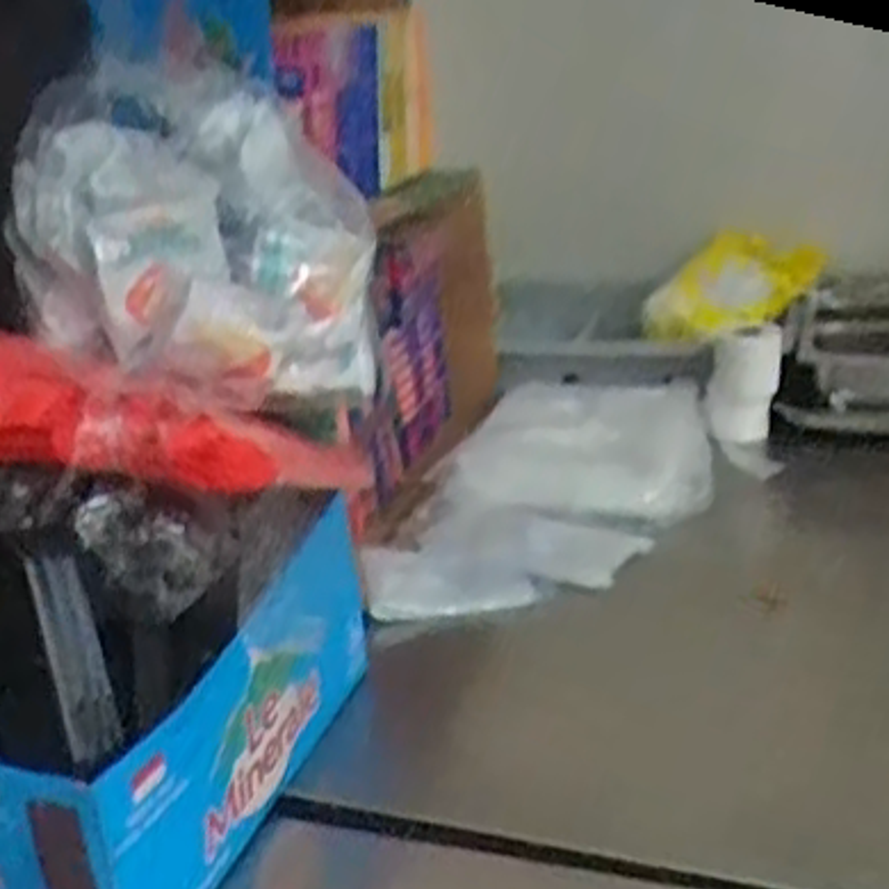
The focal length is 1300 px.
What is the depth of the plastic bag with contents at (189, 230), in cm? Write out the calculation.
Edges: (6, 230), (375, 230)
True size: about 25.9 cm
Size in pixels = 375 - 6 = 369 px
Depth = focal length * true size / size in pixels = 1300 * 25.9 / 369 = 91.2 cm
